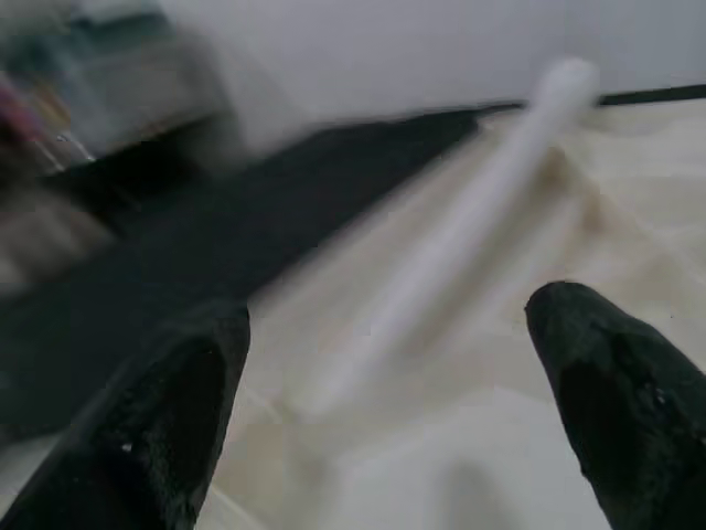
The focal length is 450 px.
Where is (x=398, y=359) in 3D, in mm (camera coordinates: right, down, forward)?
(21, 45, 205)

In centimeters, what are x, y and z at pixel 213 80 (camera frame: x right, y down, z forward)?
(-29.5, -38.3, 96.1)

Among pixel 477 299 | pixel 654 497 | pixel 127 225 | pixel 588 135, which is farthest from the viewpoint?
pixel 127 225

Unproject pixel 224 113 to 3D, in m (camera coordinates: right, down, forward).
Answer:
(-0.280, -0.323, 0.993)

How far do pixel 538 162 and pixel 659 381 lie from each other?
27.3 cm

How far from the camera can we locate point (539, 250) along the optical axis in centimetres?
25.8

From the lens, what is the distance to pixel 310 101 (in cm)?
86.1

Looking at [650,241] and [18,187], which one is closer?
[650,241]

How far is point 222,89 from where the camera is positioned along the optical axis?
3.158ft

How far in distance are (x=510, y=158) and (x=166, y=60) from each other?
2.767ft

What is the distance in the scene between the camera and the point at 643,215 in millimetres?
259

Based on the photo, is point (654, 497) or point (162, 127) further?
point (162, 127)

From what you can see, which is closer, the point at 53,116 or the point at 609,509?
the point at 609,509

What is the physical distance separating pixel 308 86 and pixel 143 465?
2.850 ft

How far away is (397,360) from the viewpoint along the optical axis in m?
0.205

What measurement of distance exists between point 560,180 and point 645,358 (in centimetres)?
26.9

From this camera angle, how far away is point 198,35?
0.926 meters

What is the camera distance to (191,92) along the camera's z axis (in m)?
0.957

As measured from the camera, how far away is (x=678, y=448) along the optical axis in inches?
2.33

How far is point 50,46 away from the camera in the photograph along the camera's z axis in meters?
0.804

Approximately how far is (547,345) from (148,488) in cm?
7.4

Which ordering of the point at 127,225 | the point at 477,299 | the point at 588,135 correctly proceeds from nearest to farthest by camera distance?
the point at 477,299, the point at 588,135, the point at 127,225

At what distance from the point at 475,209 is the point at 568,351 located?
0.627ft
